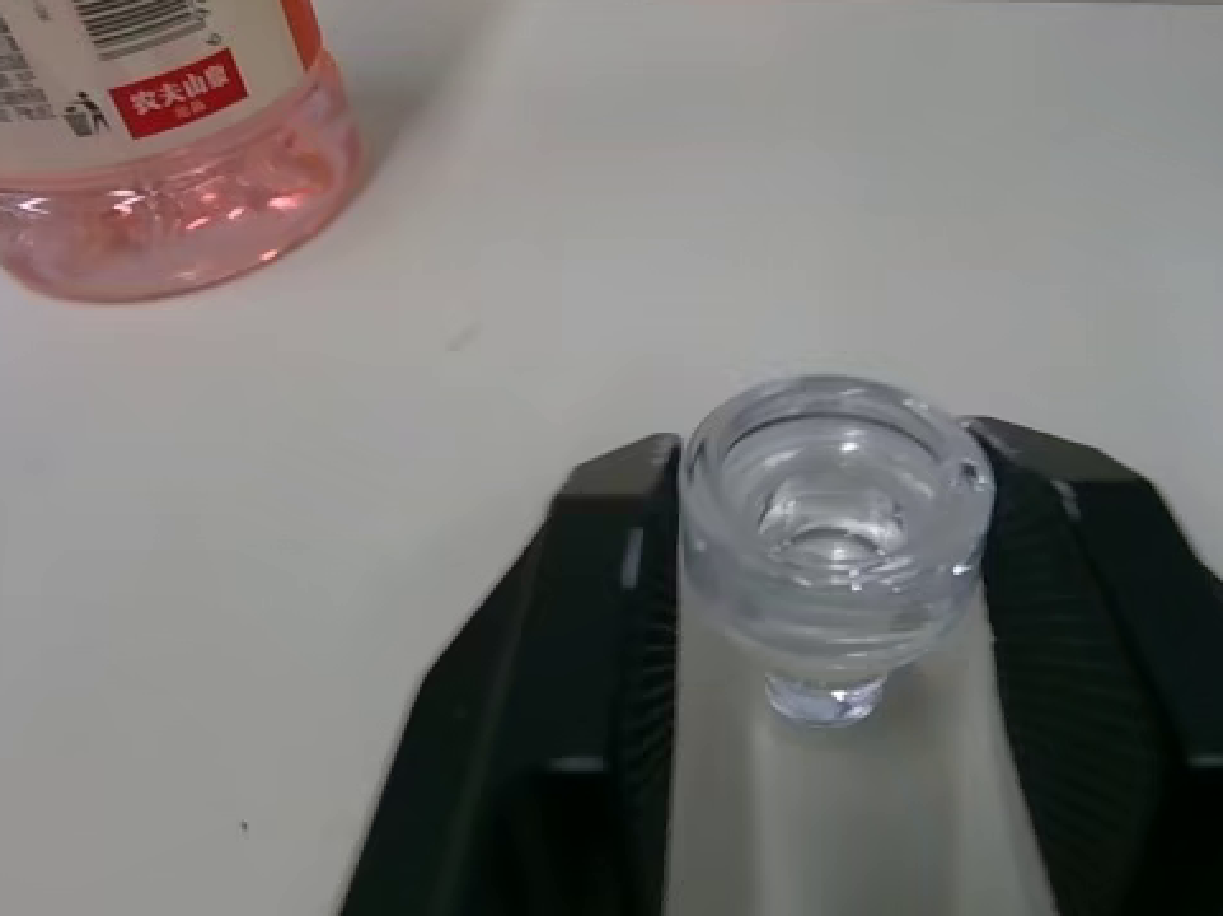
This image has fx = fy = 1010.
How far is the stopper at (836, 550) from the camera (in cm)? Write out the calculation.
Real span: about 3.5 cm
Opposite edges: (836, 375), (836, 723)
Apparent span = 723 - 375 = 348 px
Distance from the camera = focal length * real span / apparent span = 1010 * 3.5 / 348 = 10.2 cm
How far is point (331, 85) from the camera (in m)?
0.173
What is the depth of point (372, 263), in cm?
16.2
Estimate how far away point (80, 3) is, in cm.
13.2
